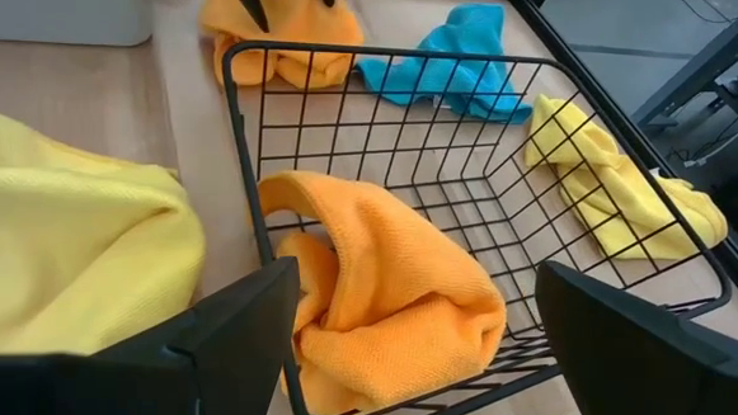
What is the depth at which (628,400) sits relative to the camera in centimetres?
7.2

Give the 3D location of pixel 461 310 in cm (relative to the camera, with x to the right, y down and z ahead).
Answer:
(5.2, 5.8, 23.0)

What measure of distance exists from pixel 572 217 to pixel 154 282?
384 millimetres

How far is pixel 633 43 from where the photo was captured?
2772 millimetres

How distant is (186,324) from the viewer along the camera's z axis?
68mm

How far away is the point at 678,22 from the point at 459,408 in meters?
4.266

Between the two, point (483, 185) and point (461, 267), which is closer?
point (461, 267)

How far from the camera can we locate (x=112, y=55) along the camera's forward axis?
14.23 inches

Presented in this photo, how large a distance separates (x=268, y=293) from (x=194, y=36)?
40.0cm

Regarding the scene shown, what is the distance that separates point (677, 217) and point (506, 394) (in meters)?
0.199

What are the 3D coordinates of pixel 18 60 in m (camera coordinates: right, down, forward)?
(-0.276, -0.116, 0.331)

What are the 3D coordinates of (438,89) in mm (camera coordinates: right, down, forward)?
(74, -125, 433)

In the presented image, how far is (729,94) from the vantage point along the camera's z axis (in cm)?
213.8

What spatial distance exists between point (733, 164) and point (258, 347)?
281.9 centimetres

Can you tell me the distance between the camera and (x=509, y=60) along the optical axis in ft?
1.050

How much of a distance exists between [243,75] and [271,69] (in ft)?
0.085

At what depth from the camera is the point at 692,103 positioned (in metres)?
2.404

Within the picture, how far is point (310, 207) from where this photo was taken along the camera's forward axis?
0.240m

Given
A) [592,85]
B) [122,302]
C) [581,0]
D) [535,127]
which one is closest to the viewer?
[122,302]

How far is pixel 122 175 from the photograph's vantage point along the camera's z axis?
11.37 inches

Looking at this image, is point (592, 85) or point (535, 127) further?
point (592, 85)

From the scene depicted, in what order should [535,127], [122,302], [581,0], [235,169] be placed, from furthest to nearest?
1. [581,0]
2. [535,127]
3. [235,169]
4. [122,302]
